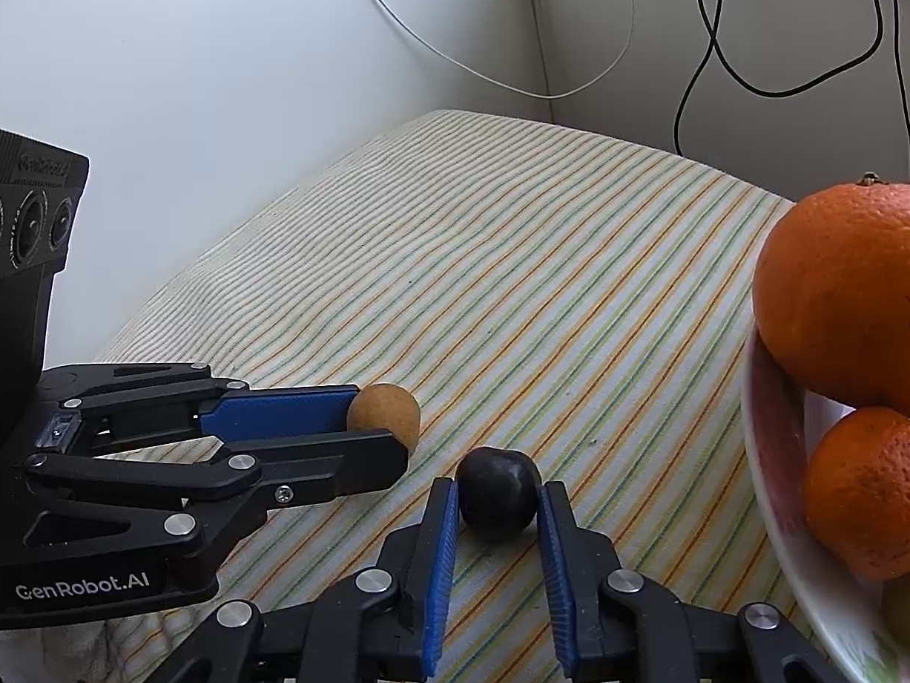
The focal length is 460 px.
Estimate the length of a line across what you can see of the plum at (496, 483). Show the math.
True span ≈ 2.6 cm
Endpoints: (490, 541), (501, 449)
Span in the image = sqrt((501 - 490)^2 + (541 - 449)^2) = 93 px
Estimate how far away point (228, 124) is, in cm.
26.9
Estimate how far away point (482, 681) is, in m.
0.099
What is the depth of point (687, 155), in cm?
39.9
